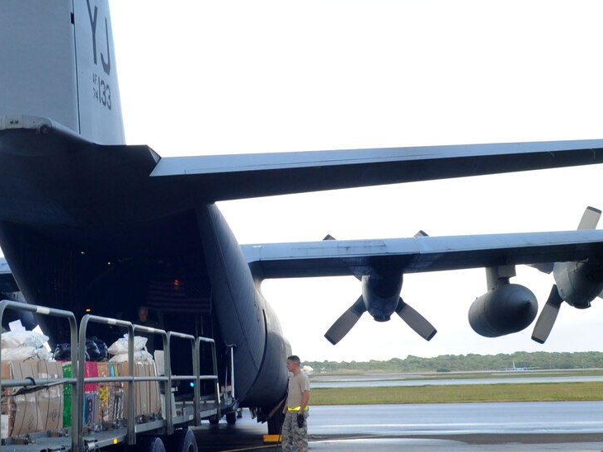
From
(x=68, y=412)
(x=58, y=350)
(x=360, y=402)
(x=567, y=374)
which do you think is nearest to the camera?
(x=68, y=412)

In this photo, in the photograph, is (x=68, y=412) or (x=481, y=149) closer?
(x=68, y=412)

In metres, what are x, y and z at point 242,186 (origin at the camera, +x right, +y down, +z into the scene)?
(-0.68, -0.44, 13.09)

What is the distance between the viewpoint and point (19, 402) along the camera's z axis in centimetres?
883

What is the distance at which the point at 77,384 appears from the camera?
9.25 metres

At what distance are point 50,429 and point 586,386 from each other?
47.5 m

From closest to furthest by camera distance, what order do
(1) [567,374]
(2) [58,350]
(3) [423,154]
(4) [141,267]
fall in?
(3) [423,154] < (2) [58,350] < (4) [141,267] < (1) [567,374]

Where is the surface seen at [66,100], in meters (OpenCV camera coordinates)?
(-2.62, -1.40, 12.75)

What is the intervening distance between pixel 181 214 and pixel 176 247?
1148 mm

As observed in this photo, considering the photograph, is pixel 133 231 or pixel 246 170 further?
pixel 133 231

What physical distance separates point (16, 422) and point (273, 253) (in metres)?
16.1

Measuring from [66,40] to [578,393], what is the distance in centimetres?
3902

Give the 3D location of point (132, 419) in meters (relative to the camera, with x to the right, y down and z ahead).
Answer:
(-1.62, 1.86, 11.05)

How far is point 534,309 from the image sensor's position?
25656 mm

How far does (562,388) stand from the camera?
177ft

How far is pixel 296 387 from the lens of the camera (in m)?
17.3

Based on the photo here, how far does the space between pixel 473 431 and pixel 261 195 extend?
14.2m

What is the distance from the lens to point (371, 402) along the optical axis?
47.0 m

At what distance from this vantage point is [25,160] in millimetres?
12245

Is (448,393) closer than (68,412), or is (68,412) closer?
(68,412)

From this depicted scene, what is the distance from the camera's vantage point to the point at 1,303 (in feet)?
24.8

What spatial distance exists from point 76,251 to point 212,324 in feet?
10.9

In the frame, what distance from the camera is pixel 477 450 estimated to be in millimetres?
20646
